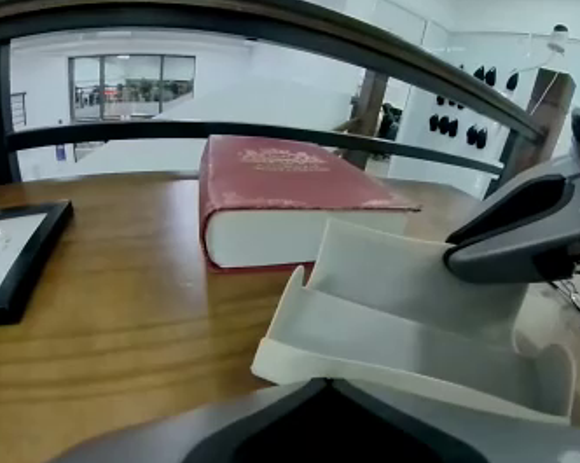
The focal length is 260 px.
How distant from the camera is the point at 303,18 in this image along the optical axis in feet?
1.213

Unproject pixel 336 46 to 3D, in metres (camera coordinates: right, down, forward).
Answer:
(0.075, -0.332, 0.417)

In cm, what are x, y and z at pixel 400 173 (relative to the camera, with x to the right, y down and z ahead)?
(156.8, -85.0, 353.5)

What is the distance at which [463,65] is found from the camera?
105.44 inches

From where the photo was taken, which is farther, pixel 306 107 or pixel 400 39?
pixel 306 107

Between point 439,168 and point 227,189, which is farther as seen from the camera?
point 439,168

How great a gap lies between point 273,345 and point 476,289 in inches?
5.26

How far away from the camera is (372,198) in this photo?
212 mm

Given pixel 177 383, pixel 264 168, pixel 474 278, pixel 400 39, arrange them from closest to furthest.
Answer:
pixel 177 383 < pixel 474 278 < pixel 264 168 < pixel 400 39

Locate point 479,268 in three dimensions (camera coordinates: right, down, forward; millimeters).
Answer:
(113, 21, 133)

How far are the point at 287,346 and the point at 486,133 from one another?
356.3 centimetres

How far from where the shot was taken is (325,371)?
11.2 centimetres

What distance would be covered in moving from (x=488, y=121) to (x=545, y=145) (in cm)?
233.0

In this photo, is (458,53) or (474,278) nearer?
(474,278)

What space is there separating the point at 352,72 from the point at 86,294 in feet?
9.437

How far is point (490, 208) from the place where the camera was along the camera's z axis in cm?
15.3

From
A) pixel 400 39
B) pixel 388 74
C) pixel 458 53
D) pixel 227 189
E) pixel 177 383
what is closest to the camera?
pixel 177 383

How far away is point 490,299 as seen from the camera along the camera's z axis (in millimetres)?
141

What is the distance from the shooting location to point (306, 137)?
0.505 m

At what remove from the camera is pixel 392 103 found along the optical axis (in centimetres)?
359.8

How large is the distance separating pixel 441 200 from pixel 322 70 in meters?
3.020

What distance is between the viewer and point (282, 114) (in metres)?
1.940

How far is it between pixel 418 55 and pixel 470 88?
0.687 ft
